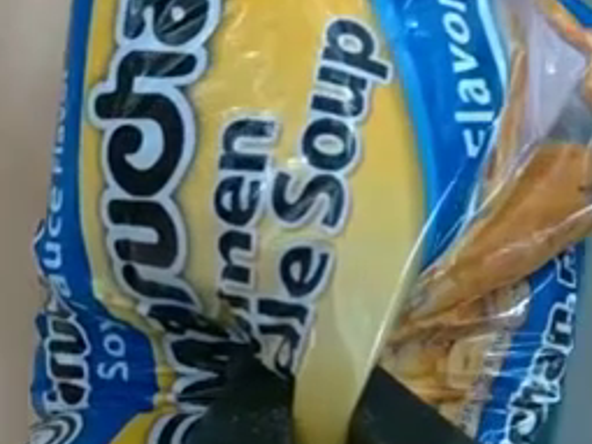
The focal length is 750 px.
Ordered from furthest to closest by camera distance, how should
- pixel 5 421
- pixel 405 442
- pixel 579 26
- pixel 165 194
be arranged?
1. pixel 5 421
2. pixel 579 26
3. pixel 165 194
4. pixel 405 442

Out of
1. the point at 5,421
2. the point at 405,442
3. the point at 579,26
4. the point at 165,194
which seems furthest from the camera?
the point at 5,421

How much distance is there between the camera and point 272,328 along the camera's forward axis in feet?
0.30

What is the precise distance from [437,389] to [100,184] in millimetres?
58

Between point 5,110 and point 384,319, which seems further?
point 5,110

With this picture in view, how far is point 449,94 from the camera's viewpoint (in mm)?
101

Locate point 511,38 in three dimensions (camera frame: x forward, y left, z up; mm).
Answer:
(110, -29, 25)

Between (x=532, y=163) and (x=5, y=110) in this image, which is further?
(x=5, y=110)

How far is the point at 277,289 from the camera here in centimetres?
9.2

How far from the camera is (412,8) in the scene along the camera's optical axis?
0.10 meters

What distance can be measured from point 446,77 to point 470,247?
0.076 feet

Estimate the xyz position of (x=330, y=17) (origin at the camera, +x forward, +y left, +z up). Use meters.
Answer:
(0.098, -0.004, 0.026)

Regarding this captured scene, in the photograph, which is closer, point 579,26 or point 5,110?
point 579,26

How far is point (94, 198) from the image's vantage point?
0.324 feet

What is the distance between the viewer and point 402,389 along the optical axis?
0.296 feet

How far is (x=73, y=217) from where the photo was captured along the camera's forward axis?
101 mm

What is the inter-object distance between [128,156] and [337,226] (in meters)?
0.03

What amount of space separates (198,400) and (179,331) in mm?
10

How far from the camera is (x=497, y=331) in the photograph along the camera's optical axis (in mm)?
119

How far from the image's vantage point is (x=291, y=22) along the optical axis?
0.318 ft

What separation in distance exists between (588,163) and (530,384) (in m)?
0.04

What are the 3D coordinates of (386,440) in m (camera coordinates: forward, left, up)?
(0.075, -0.009, -0.022)
